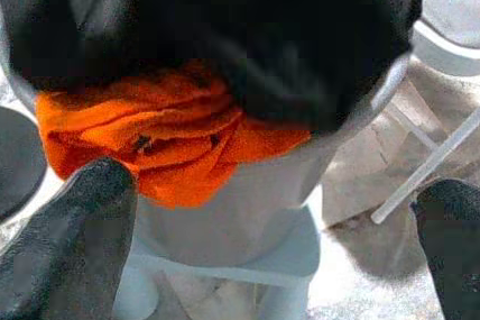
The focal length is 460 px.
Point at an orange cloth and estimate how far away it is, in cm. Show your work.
Location: (173, 125)
Opposite edges: (50, 163), (257, 120)
Apparent size = sqrt((257 - 50)^2 + (163 - 120)^2) = 211 px
Actual size ≈ 11.7 cm
Depth = focal length * actual size / apparent size = 460 * 11.7 / 211 = 25.5 cm
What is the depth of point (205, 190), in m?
0.275
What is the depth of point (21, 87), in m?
0.256
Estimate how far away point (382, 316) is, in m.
0.825
